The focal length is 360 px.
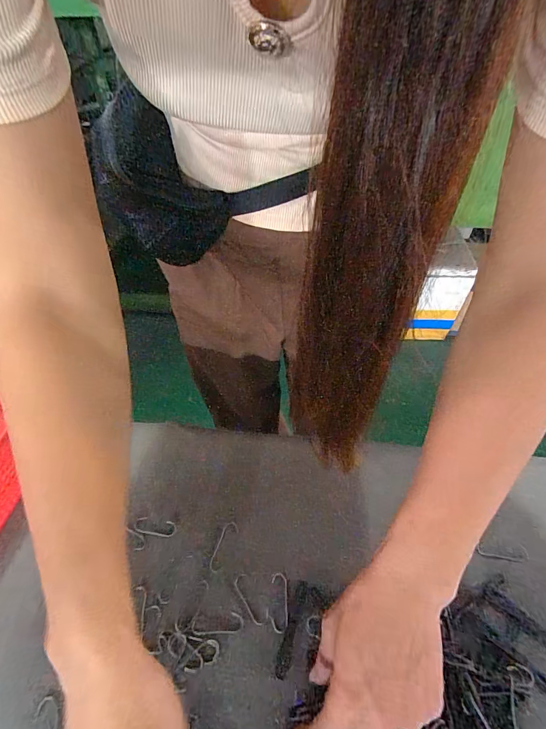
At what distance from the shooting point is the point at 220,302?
0.490 metres

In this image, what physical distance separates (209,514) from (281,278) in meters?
0.272

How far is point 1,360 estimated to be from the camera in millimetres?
213

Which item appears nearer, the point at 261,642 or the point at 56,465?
the point at 56,465

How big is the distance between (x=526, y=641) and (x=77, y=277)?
0.441m

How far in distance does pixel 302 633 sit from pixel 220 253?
38.3 centimetres

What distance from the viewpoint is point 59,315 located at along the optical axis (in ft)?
0.734

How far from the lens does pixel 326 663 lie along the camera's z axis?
25.0 cm

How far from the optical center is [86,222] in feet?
0.735

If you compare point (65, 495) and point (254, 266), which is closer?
point (65, 495)

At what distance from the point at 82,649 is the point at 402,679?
18.2cm

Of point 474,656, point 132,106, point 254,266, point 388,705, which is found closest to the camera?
point 388,705

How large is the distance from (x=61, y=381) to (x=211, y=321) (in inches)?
12.07

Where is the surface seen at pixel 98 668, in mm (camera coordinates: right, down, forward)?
(-93, 162, 191)

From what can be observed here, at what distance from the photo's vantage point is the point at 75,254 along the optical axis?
224 mm

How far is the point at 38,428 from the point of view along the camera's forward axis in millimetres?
216

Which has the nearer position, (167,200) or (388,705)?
(388,705)

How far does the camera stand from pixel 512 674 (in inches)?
10.97

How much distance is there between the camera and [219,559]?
337mm

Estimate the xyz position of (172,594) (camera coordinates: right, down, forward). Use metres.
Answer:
(-0.089, 0.204, 0.318)

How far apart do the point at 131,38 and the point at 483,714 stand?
490mm

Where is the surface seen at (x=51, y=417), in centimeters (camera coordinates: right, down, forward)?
(-13.5, 3.2, 21.9)

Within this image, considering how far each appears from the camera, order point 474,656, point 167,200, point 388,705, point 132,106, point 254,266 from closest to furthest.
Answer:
point 388,705
point 474,656
point 132,106
point 167,200
point 254,266
